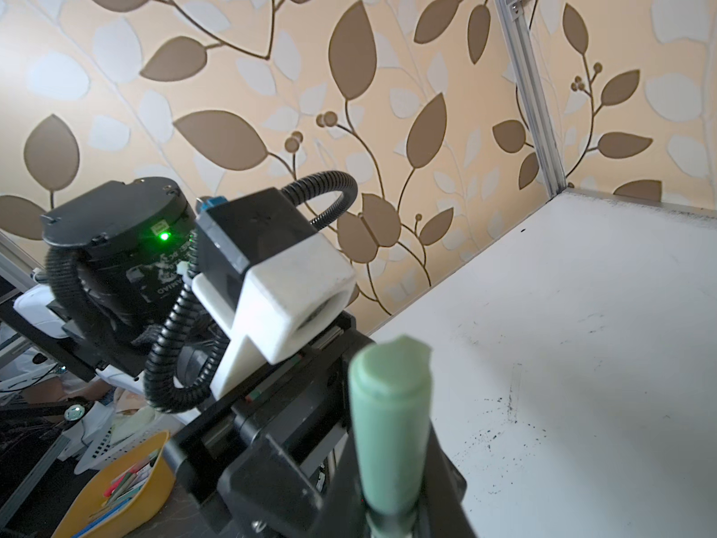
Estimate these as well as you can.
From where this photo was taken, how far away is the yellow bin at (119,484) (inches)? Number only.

31.9

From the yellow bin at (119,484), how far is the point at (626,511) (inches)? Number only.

40.9

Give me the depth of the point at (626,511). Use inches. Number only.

10.5

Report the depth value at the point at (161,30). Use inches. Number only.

21.0

